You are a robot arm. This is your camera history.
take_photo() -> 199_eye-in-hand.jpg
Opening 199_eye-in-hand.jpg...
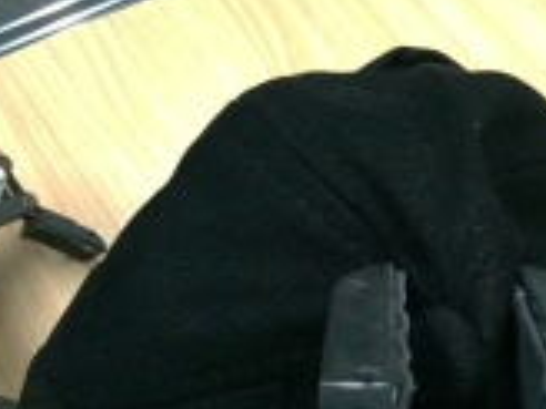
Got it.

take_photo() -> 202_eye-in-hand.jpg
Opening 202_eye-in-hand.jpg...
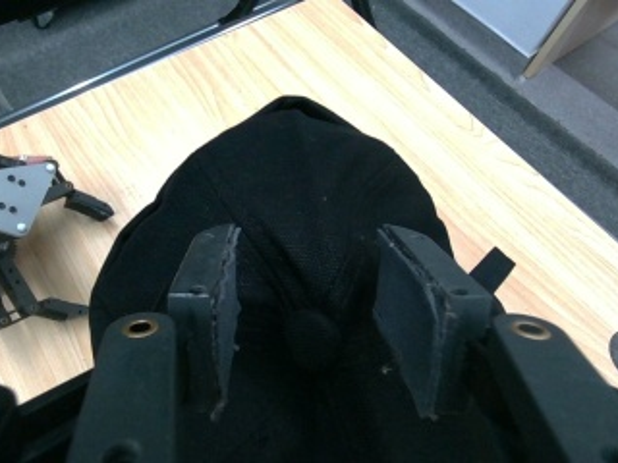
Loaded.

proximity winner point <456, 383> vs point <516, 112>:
point <456, 383>
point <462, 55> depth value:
147.0 centimeters
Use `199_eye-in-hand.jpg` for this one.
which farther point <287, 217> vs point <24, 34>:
point <24, 34>
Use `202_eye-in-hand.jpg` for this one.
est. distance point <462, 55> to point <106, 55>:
119.5 centimeters
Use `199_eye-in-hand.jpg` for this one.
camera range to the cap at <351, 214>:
11.9 centimeters
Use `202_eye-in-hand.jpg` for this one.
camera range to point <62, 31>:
135.6 centimeters
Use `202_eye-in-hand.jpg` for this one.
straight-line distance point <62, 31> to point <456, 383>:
170.1 centimeters
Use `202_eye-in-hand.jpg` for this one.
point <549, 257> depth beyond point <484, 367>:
36.0 centimeters
